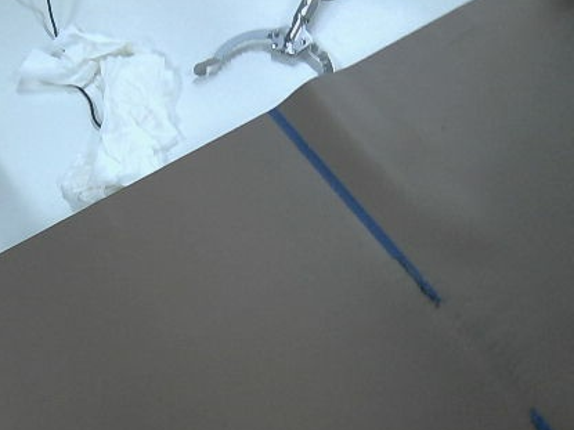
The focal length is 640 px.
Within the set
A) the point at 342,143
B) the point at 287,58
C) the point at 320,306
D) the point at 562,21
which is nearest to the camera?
the point at 320,306

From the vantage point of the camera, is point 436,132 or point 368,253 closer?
point 368,253

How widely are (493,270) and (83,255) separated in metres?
0.353

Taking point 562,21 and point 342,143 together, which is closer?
point 342,143

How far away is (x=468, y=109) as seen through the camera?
2.098 feet

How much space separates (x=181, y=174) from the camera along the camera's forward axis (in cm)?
60.4

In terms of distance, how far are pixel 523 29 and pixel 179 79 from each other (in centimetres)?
39.0

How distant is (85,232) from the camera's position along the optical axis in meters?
0.574

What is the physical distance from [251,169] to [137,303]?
0.166m

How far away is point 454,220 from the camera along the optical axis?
0.576 m

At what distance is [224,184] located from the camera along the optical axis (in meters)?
0.599

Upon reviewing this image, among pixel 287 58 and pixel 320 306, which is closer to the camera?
pixel 320 306

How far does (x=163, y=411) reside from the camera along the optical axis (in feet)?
1.600

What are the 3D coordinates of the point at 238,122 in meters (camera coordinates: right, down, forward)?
(-0.058, -0.109, 0.771)

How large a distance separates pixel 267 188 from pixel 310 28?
336 mm

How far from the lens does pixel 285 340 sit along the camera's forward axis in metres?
0.518

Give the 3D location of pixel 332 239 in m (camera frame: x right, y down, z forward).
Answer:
(0.040, 0.022, 0.567)

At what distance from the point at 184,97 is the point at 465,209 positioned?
1.231 feet

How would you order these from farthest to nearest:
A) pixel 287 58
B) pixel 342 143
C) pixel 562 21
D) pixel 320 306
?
pixel 287 58 > pixel 562 21 > pixel 342 143 > pixel 320 306

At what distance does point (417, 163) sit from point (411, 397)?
0.220m

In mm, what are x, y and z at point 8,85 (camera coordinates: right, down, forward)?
(-350, -164, 804)

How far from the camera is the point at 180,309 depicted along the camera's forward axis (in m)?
0.534

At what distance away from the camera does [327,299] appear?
21.15 inches
